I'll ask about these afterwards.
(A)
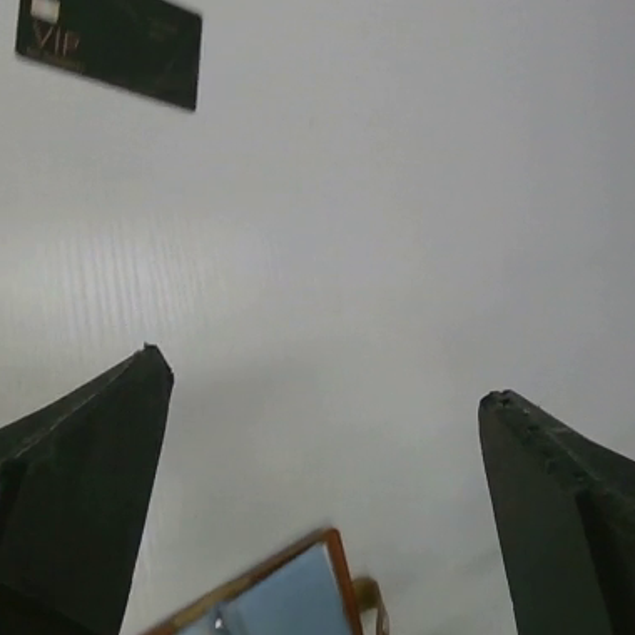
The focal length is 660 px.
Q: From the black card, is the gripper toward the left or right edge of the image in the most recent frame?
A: right
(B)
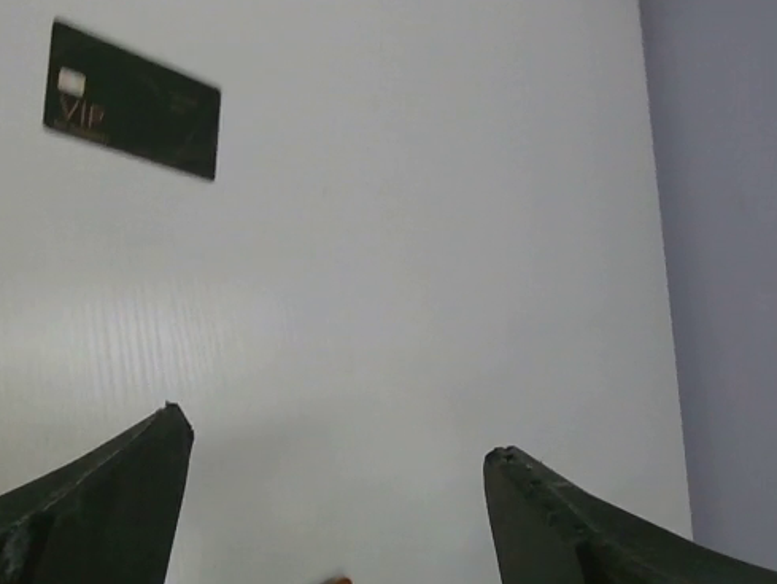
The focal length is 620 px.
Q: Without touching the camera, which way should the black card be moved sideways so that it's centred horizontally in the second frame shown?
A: right
